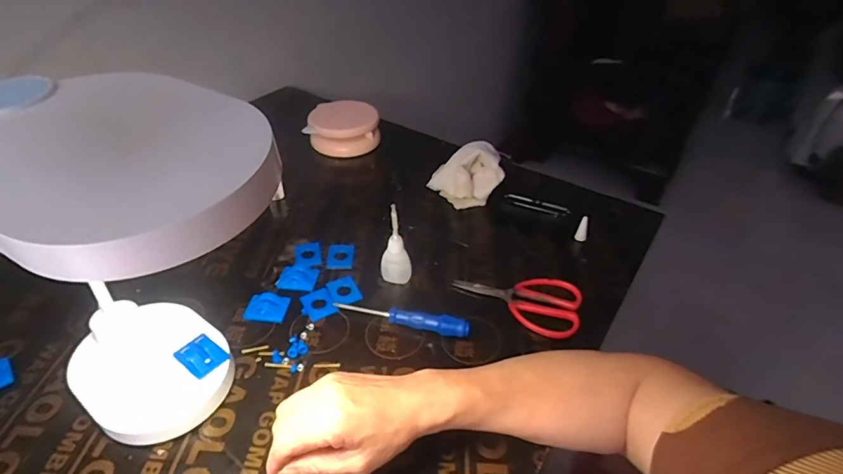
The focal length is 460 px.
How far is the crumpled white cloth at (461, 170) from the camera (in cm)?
67.7
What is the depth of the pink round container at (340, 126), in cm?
79.5
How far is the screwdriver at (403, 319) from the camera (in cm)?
50.4
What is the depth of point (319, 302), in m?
0.523
